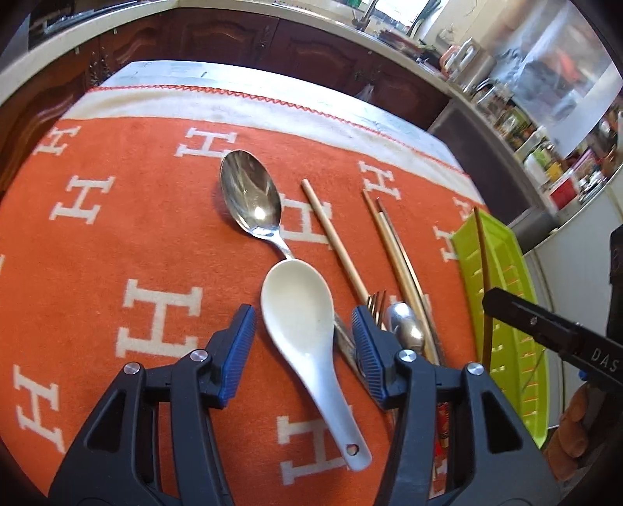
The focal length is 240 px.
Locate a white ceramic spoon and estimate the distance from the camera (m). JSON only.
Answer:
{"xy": [308, 327], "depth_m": 0.123}

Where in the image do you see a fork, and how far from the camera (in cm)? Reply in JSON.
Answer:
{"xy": [375, 302], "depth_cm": 15.4}

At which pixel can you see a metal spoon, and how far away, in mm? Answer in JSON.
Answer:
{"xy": [251, 196], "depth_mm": 150}

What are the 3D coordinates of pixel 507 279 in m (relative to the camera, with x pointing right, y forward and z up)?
(0.276, 0.239, -0.047)

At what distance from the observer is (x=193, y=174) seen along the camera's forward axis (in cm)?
16.0

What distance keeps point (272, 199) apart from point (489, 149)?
0.843 m

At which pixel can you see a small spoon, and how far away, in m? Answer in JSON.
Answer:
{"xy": [405, 329], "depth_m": 0.147}

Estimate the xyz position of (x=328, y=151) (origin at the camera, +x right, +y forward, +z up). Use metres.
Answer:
(0.023, 0.234, 0.096)

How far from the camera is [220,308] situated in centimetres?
12.3

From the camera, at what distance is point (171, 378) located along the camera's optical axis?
2.38 inches

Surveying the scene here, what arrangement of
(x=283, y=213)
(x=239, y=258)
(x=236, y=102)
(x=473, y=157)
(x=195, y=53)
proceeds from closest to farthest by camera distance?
(x=239, y=258)
(x=283, y=213)
(x=236, y=102)
(x=195, y=53)
(x=473, y=157)

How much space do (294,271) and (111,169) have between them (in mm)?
162

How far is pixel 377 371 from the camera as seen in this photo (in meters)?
0.074

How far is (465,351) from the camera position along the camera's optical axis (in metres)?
0.169

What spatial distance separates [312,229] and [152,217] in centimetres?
11.2

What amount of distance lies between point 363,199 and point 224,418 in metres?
0.200

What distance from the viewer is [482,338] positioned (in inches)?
6.80

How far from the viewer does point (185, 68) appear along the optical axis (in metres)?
0.255

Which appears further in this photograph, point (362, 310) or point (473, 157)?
point (473, 157)

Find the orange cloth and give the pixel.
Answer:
(97, 241)

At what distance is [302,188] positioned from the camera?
0.192m

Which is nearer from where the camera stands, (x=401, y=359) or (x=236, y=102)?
(x=401, y=359)
